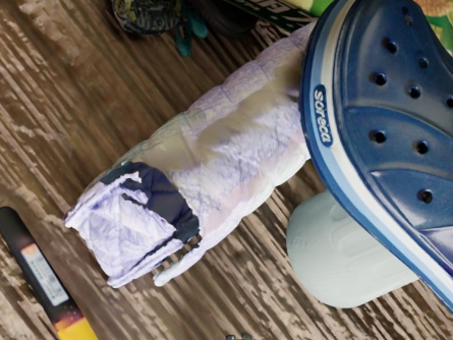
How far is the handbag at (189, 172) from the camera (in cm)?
56.6
